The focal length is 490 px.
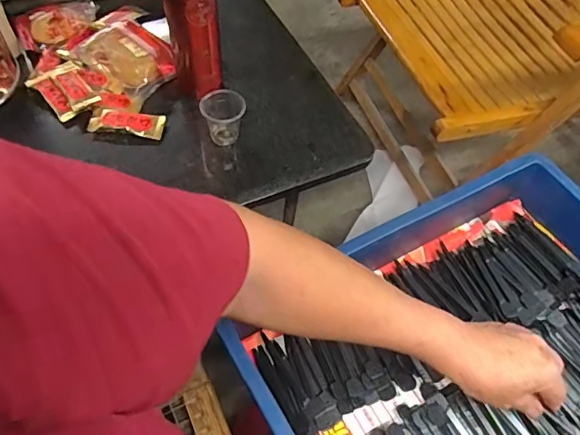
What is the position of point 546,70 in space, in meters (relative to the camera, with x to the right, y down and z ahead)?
(0.557, -0.321, 1.092)

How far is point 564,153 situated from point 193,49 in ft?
3.70

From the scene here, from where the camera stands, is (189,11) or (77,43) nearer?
(189,11)

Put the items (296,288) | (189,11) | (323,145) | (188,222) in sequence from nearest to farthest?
(188,222) → (296,288) → (189,11) → (323,145)

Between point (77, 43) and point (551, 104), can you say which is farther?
point (551, 104)

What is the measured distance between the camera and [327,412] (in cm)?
46.3

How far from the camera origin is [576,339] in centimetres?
53.5

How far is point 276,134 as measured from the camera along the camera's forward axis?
0.64 m

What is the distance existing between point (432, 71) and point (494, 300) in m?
0.63

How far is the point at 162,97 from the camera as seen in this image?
0.64 metres

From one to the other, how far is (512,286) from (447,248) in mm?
81

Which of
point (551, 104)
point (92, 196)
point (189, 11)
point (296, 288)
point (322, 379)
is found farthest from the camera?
point (551, 104)

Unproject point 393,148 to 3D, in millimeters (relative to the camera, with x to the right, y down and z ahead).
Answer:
(272, -182, 1317)

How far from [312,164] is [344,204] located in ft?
2.03

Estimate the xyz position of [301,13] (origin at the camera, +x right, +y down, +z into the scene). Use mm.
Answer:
(36, -659, 1600)

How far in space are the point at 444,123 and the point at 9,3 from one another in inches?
27.98

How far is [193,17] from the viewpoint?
552mm

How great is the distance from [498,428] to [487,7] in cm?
99.3

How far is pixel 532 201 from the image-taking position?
2.000 feet

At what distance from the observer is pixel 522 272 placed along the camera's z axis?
0.57m

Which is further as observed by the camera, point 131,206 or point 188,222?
point 188,222

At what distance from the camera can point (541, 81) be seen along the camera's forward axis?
103.3cm

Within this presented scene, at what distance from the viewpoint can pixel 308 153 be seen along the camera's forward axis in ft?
2.00
